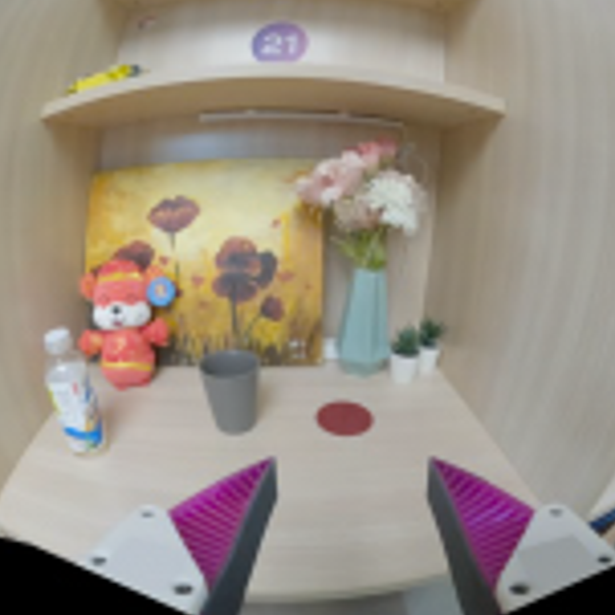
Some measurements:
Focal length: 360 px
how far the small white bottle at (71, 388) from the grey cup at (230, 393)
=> 22.1 centimetres
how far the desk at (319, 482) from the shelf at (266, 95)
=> 58.0 centimetres
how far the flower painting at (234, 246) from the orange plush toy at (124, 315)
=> 23.9 centimetres
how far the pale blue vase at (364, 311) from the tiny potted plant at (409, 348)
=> 11.2 centimetres
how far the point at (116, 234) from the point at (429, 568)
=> 75.0 centimetres
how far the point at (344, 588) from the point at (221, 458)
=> 24.7 centimetres
